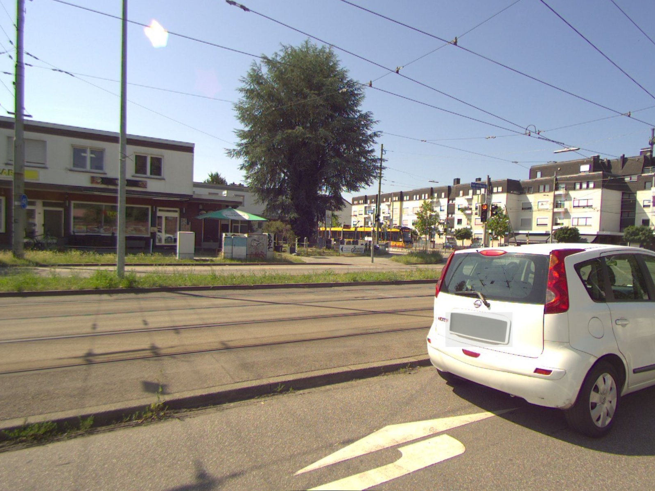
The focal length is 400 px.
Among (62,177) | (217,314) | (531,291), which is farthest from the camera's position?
(62,177)

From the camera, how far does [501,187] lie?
7174cm

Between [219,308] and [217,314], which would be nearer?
[217,314]

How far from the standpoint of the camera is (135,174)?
82.9 feet

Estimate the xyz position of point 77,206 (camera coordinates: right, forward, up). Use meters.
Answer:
(-18.15, 29.62, 2.76)

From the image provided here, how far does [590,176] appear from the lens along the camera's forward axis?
61787 mm

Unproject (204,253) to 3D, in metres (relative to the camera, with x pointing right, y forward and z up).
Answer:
(-7.23, 23.82, -0.44)

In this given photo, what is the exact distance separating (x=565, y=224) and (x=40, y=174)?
6420 centimetres

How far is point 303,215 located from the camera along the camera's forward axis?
38.7 meters

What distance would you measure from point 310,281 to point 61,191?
68.7 ft

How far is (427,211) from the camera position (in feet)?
255

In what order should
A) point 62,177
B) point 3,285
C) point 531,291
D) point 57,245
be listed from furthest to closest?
point 62,177 > point 57,245 > point 3,285 > point 531,291

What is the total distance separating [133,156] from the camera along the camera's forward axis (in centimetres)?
2897

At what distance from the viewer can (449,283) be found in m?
4.11

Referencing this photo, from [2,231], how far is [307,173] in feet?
75.0

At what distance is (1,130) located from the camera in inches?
866

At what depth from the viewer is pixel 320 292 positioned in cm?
1046

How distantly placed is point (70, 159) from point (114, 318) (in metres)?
21.4

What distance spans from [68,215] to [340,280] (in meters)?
21.0

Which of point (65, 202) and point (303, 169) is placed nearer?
point (65, 202)

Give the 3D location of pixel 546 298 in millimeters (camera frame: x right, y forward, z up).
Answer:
(1752, 3196, -407)

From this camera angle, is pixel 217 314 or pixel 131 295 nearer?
pixel 217 314

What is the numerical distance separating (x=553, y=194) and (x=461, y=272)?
239 feet
